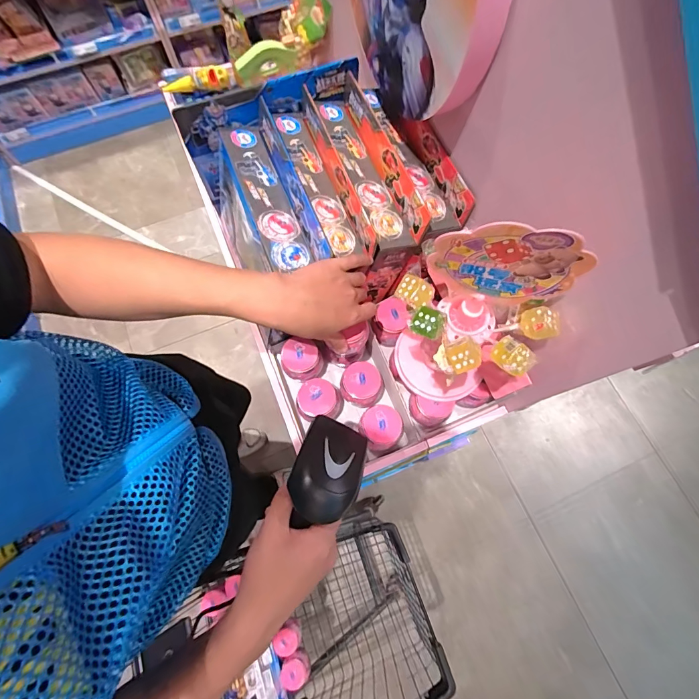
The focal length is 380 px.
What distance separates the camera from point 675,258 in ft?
0.899

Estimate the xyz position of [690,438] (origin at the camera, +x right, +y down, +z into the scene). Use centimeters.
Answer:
(139.2, 36.2, 155.5)

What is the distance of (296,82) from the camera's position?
0.526 metres

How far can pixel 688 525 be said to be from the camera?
1.373 metres

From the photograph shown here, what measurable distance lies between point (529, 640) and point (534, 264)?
4.904ft

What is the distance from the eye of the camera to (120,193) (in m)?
1.873

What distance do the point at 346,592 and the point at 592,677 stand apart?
0.805 meters

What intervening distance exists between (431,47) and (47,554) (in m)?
0.536

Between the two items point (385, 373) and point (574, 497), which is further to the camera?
point (574, 497)

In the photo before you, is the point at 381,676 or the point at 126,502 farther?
the point at 381,676

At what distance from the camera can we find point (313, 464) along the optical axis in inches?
14.48

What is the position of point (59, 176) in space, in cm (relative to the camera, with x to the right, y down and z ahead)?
(-139.2, -83.2, 183.2)

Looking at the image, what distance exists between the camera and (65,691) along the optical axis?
213 millimetres

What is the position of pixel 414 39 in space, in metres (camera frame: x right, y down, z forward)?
(0.069, -0.328, 0.402)

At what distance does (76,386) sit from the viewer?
0.341m

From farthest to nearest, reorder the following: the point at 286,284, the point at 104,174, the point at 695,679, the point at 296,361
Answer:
the point at 104,174
the point at 695,679
the point at 296,361
the point at 286,284

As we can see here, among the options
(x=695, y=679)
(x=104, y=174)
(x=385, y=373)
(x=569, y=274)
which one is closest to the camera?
(x=569, y=274)

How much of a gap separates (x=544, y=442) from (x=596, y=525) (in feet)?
1.071

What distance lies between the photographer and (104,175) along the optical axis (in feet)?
6.159

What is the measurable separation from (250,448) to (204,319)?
596 mm

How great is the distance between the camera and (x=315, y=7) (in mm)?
688

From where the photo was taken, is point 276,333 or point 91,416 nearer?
point 91,416

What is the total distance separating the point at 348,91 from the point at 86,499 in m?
0.600
